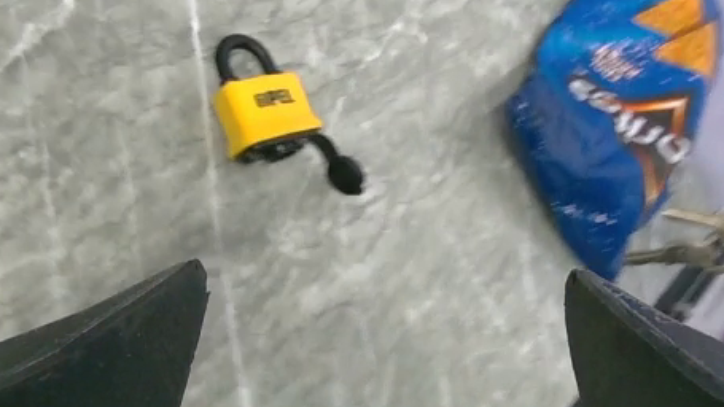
Say the blue snack bag @ (607,107) is blown leftward. Does it drift toward the middle or the edge of the image? the middle
Would shifting the gripper slightly leftward, as seen by the camera, bring it nearer to the yellow padlock? yes
